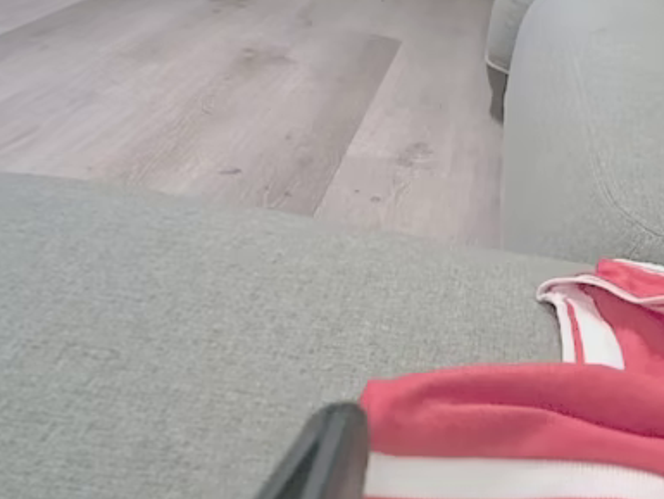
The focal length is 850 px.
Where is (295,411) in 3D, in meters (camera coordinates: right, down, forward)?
(-0.010, 0.048, 0.254)

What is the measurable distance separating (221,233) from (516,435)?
223 millimetres

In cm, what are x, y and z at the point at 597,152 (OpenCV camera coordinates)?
(20.8, -7.8, 65.4)

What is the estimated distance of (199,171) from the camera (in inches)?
54.34

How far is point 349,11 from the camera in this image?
8.307ft

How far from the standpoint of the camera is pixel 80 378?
0.269 meters

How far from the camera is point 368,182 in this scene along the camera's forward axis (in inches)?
55.99

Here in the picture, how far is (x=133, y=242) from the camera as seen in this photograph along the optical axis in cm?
36.6

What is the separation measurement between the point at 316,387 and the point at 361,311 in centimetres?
5.5

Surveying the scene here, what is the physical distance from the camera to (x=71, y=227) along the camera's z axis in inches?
15.01

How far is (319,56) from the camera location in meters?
2.057

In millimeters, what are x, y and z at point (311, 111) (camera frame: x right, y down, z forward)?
(-29, -259, 1710)

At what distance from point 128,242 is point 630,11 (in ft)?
3.009

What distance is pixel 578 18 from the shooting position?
1.101m

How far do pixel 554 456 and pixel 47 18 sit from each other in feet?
6.641

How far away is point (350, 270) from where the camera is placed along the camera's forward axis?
0.349 metres

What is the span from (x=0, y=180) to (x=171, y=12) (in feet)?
6.146

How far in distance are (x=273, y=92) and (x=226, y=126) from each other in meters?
0.228
